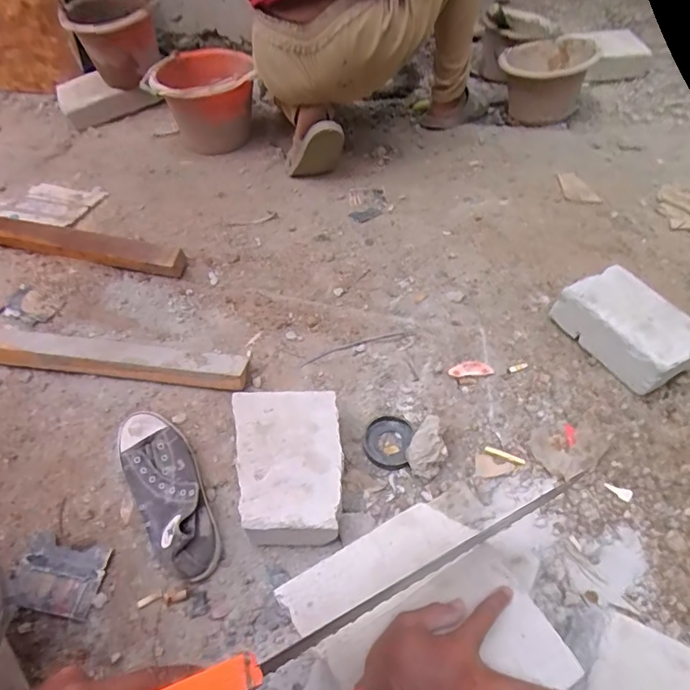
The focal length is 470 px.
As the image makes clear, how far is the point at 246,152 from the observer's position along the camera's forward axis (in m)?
1.336

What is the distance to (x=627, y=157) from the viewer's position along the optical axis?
1249mm

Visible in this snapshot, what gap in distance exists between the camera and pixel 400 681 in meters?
0.410

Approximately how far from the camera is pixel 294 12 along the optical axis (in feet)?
3.246

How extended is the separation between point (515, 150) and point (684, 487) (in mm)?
925

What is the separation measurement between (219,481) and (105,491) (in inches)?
6.92

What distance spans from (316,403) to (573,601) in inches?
16.10

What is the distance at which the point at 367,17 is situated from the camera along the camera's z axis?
88.8 centimetres

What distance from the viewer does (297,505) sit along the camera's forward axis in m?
0.609

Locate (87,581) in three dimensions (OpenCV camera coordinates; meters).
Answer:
(-0.353, 0.324, 0.632)

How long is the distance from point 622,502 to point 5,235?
4.287 ft

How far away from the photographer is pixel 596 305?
80.8cm

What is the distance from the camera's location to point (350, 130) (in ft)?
4.530

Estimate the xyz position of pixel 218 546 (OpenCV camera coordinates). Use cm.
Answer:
(-17.8, 28.3, 65.8)

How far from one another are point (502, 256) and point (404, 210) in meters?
0.255

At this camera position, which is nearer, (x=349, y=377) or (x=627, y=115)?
(x=349, y=377)

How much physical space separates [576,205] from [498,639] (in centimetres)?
97.2

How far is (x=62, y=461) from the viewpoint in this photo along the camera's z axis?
74.1 cm

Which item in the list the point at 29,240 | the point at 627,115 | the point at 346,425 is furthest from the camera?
the point at 627,115

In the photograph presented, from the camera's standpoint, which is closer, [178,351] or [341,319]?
[178,351]

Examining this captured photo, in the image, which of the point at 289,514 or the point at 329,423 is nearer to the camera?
the point at 289,514

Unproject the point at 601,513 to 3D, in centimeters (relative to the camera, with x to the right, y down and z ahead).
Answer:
(35.1, 23.1, 67.3)

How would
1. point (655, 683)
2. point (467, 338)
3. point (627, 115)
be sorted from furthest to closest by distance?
point (627, 115), point (467, 338), point (655, 683)
